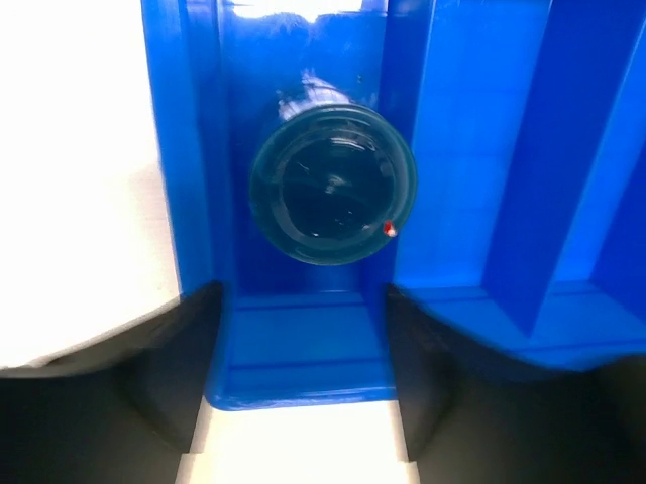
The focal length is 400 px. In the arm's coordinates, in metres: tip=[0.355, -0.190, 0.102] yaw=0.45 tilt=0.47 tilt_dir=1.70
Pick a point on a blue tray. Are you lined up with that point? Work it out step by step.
Blue tray: pixel (515, 98)
Where the gripper would land: (283, 210)
Offset right in the picture: about 0.125 m
Offset up in the picture: about 0.059 m
Picture right, in the arm's axes = (cos(yaw), sin(yaw)) = (cos(0.45), sin(0.45)) = (0.900, 0.435)
Picture up, in the arm's axes = (-sin(yaw), cos(yaw)) = (-0.435, 0.900)
Move = offset right * picture right + offset up * picture up = 0.125 * (0.900, 0.435) + 0.059 * (-0.435, 0.900) = (0.087, 0.107) m
Target = tip + move = (0.355, -0.190) + (0.087, 0.107) = (0.442, -0.083) m
Length of the move = sqrt(0.087^2 + 0.107^2) = 0.138 m
Lined up (within 0.02 m)? 0.138 >= 0.02, so no
